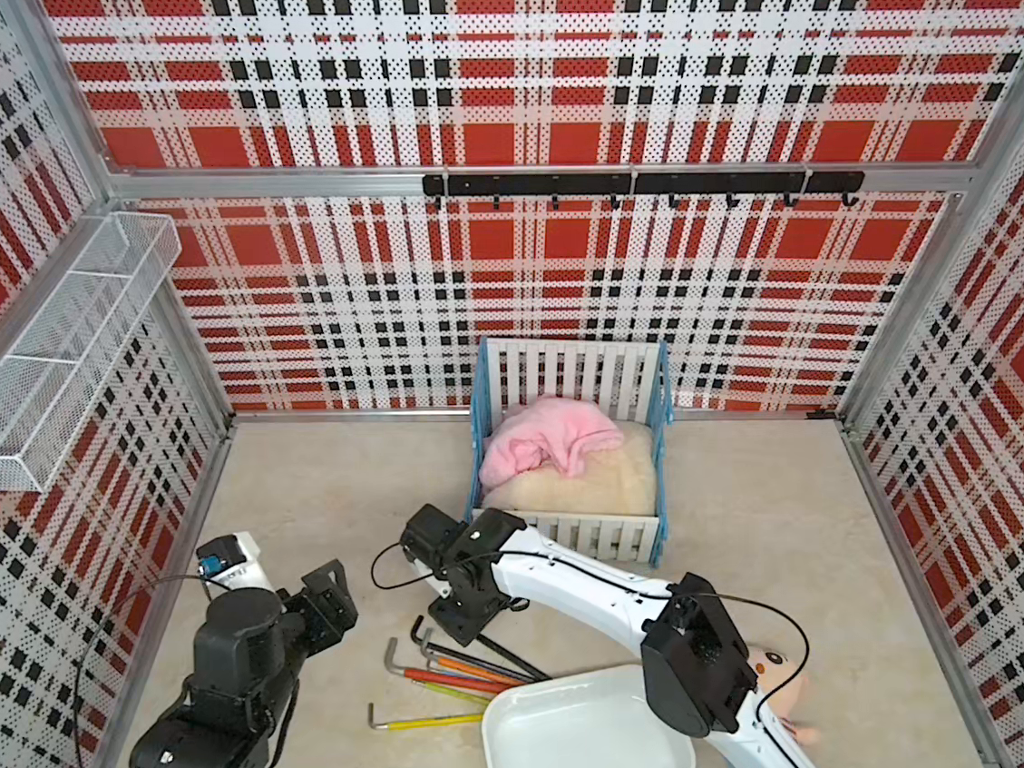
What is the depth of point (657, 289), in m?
1.10
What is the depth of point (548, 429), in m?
0.97
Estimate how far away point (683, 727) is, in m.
0.61
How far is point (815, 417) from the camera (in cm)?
125.6
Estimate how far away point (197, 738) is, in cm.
49.8
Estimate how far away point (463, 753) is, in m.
0.85
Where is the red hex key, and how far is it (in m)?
(392, 644), 0.942 m
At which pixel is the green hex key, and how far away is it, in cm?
(432, 687), 90.9 cm
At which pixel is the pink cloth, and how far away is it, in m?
(556, 435), 0.983 m
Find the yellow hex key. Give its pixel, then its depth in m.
(451, 719), 0.874 m
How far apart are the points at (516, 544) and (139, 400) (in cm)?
69.4
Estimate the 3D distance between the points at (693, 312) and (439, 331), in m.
0.44
